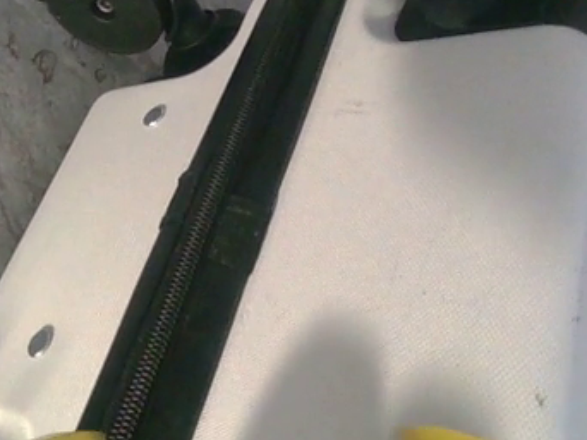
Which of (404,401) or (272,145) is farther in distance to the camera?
(272,145)

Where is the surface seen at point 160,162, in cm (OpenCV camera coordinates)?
(-5.0, -2.2, 25.0)

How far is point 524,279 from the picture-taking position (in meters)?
0.171

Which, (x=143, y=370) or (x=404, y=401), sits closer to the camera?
(x=404, y=401)

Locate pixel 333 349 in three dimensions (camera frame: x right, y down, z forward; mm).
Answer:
(10, 33, 176)

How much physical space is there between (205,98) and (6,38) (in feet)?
0.339

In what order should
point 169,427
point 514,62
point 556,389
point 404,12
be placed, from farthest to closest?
point 404,12, point 514,62, point 169,427, point 556,389

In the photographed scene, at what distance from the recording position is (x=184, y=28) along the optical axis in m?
0.296

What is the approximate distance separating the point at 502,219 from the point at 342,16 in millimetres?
110

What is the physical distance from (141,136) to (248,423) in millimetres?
138

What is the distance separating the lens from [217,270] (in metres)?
0.201

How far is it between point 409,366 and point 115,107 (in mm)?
186

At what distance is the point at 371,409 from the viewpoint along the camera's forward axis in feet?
0.536

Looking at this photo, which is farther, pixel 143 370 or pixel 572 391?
pixel 143 370

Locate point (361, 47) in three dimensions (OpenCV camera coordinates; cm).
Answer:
(2.4, -6.1, 24.1)

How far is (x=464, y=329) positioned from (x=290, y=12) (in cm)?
14.2

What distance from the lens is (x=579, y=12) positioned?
22.1 centimetres

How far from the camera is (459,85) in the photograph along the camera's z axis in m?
0.216

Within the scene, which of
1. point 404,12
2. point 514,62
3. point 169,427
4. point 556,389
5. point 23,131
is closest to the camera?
point 556,389

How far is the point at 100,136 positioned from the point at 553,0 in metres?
0.181

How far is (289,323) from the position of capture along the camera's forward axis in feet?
0.606

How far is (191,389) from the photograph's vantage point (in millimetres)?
181

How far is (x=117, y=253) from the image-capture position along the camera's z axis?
233mm
